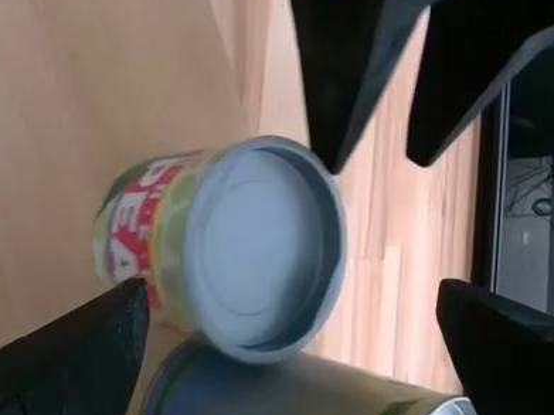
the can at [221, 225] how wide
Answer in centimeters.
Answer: 8.1
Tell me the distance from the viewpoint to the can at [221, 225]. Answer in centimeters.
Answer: 12.3
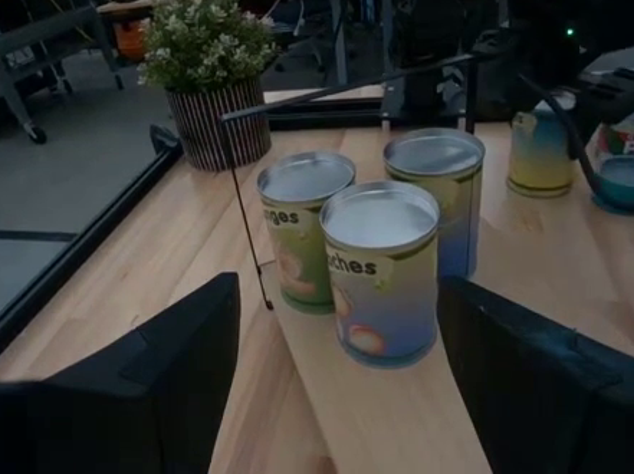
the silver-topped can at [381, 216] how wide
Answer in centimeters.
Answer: 5.9
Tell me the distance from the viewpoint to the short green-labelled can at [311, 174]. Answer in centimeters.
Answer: 31.7
